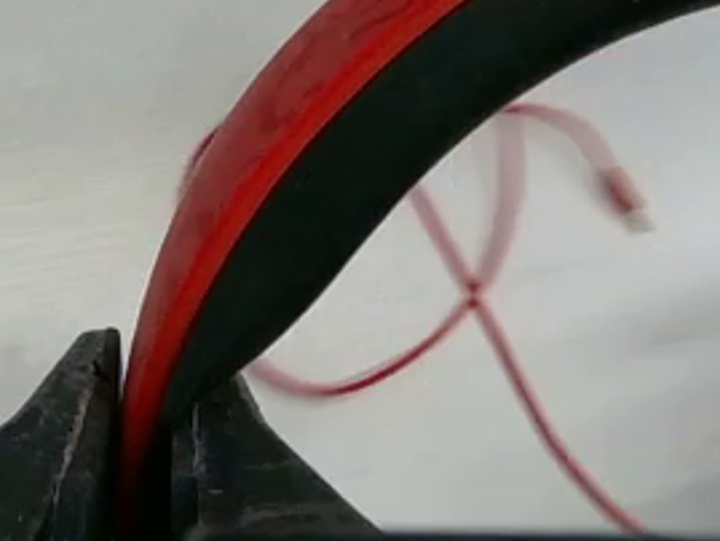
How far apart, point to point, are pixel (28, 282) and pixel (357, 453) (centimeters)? It's about 14.7 cm.
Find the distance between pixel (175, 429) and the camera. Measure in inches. Pixel (175, 429) sits about 4.1 in away.
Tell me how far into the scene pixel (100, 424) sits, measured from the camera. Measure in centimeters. 10.6 cm.
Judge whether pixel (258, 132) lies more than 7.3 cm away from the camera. Yes
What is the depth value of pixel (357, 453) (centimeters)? 42.1 cm or so.
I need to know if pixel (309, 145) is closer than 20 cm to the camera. Yes
